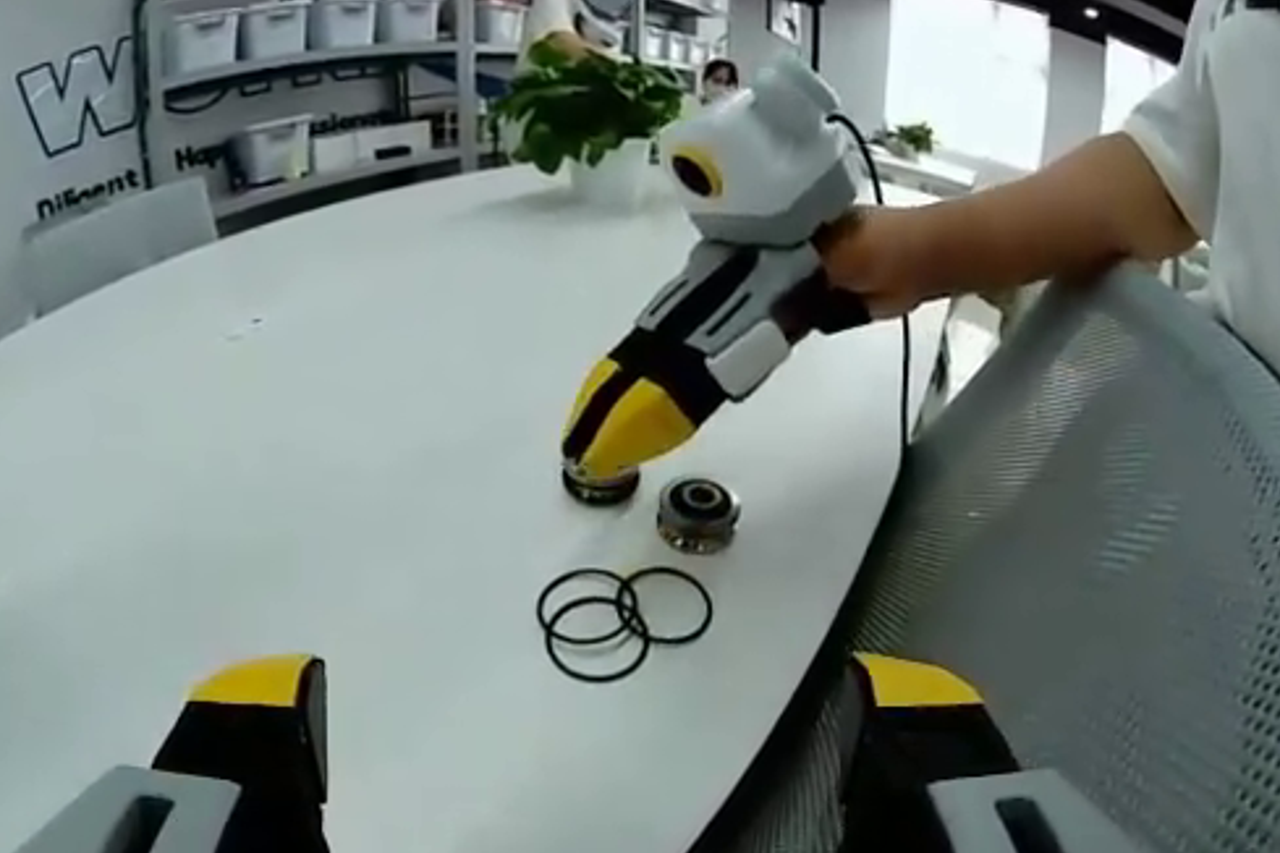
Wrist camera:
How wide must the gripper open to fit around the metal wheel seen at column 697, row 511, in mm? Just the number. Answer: 40
